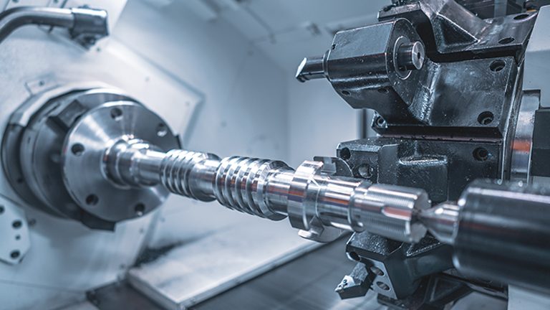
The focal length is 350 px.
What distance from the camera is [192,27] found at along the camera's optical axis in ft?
5.14

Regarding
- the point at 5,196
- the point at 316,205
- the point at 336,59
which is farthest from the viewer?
the point at 5,196

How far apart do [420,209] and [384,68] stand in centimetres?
23

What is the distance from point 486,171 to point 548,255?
27 centimetres

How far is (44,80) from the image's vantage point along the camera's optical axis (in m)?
1.10

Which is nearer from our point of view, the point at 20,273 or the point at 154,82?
the point at 20,273

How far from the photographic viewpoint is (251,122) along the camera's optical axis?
1.85 metres

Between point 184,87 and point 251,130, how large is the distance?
46 centimetres

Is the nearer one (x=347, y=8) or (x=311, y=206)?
(x=311, y=206)

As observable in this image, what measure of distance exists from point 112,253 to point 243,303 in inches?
21.3

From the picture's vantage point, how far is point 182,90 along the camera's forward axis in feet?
4.94

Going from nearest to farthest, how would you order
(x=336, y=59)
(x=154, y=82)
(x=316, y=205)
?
(x=316, y=205) < (x=336, y=59) < (x=154, y=82)

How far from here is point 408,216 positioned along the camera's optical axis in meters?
0.38

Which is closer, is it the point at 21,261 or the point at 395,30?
the point at 395,30

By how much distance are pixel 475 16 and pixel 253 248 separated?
119 centimetres

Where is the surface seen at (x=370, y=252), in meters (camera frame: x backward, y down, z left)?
(-0.57, 0.16, -0.16)

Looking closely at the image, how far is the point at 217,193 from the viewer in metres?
0.67

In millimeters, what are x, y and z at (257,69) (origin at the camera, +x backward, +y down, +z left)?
(-1861, -452, 93)

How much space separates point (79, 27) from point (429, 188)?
1.08 meters

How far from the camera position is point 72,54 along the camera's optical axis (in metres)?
1.15

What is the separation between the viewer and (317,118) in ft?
6.20

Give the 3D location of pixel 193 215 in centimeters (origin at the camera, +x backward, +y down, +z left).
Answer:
(-162, 28, 38)

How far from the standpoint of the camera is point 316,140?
6.28ft
